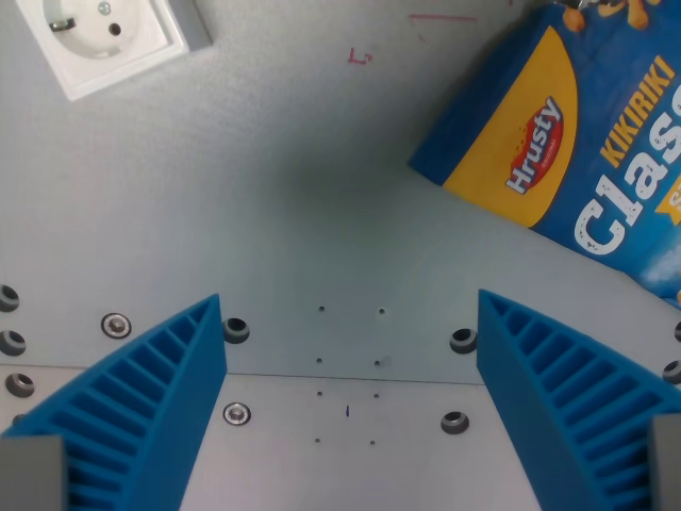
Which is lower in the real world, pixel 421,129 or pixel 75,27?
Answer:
Pixel 421,129 is lower.
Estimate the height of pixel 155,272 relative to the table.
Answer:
Its height is 0.0 centimeters.
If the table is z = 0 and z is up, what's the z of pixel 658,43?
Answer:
It's 3.6 centimeters up.
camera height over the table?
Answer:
It's 34.4 centimeters up.
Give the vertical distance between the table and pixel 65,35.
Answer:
Its height is 3.6 centimeters.
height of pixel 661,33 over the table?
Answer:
It's 3.6 centimeters up.
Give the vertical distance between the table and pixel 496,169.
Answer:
It's 3.4 centimeters up.
